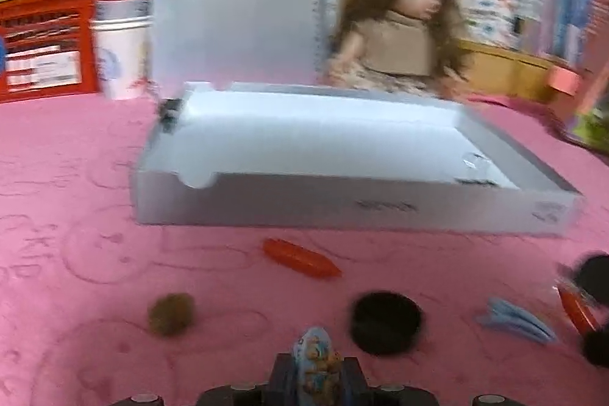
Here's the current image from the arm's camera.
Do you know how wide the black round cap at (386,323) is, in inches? ~1.3 inches
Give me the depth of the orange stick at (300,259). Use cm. ~23.2 centimeters
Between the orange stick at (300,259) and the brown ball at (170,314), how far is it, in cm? ~7.6 centimeters
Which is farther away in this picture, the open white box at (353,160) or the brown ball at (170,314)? The open white box
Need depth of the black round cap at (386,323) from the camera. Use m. ~0.201 meters
